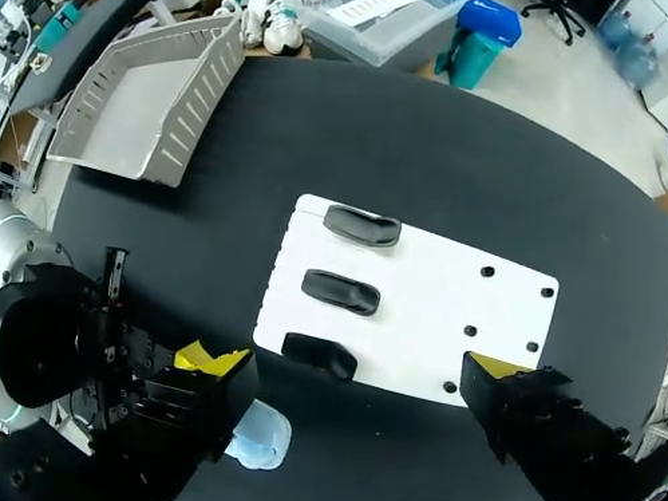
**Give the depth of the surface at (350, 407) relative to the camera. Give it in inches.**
About 10.0 inches

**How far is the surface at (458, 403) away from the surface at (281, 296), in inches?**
About 8.3 inches

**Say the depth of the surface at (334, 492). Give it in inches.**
About 9.5 inches

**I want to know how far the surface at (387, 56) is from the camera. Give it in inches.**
About 17.4 inches

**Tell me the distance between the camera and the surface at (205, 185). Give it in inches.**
About 12.0 inches

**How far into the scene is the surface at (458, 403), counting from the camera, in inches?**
About 9.3 inches

